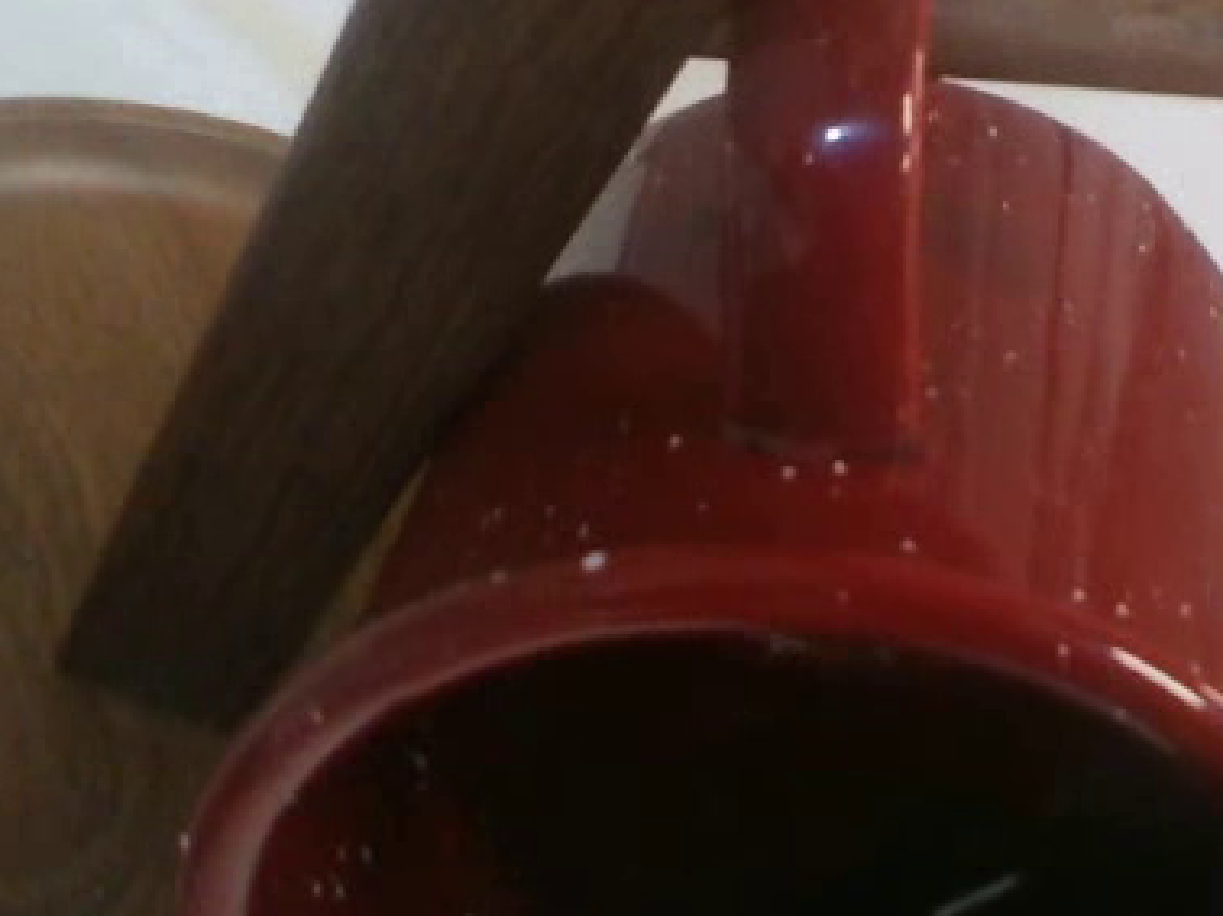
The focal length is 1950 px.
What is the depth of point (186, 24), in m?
0.31
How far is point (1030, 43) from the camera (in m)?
0.16
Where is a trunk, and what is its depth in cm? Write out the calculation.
Location: (512, 111)
Endpoints: (339, 41), (596, 197)
Apparent span = √((596 − 339)² + (197 − 41)²) = 301 px
True span ≈ 2.3 cm
Distance from the camera = focal length × true span ÷ apparent span = 1950 × 2.3 ÷ 301 = 14.9 cm
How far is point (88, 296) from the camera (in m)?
0.26
